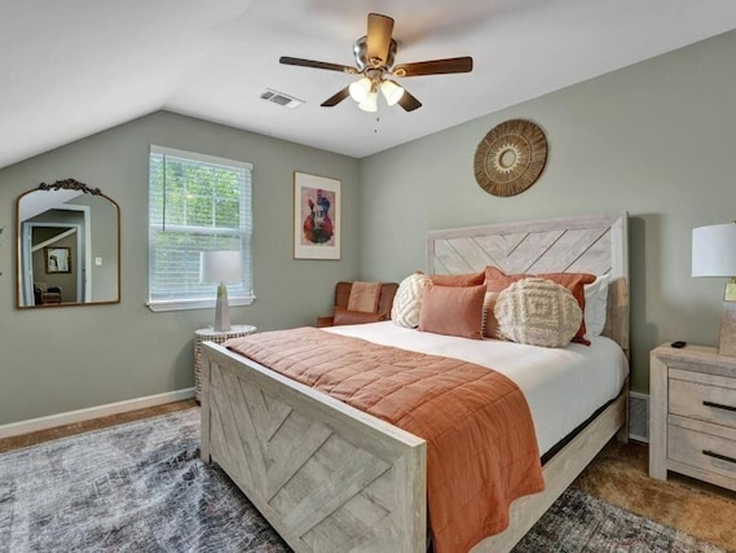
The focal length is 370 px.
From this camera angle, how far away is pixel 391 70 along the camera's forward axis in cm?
212

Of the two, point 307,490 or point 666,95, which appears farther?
point 666,95

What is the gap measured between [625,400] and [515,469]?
1750 millimetres

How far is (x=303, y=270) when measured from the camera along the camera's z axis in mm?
4178

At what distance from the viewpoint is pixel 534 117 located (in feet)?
10.3

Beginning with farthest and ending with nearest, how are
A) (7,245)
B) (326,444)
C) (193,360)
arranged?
(193,360) → (7,245) → (326,444)

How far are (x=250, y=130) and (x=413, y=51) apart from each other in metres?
1.96

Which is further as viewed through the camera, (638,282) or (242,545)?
(638,282)

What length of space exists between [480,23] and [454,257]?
1.94 m

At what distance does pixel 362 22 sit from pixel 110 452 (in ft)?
9.95

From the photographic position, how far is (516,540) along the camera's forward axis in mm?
1442

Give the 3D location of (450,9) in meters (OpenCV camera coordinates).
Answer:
(0.43, -1.42, 2.00)

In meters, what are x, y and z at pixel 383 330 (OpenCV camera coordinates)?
(0.11, 0.41, 2.84)

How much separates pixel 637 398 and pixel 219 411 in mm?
2769

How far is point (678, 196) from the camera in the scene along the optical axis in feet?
8.26

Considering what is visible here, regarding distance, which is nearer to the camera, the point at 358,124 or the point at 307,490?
the point at 307,490

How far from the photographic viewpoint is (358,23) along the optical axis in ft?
6.85

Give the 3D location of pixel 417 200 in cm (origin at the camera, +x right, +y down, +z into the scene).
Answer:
(52, -83, 407)

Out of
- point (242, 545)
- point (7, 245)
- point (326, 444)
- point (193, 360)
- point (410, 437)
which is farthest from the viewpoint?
point (193, 360)

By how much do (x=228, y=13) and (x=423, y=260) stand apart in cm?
276

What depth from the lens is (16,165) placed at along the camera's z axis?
254 cm

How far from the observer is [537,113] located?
10.2ft

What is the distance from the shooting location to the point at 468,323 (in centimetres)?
248
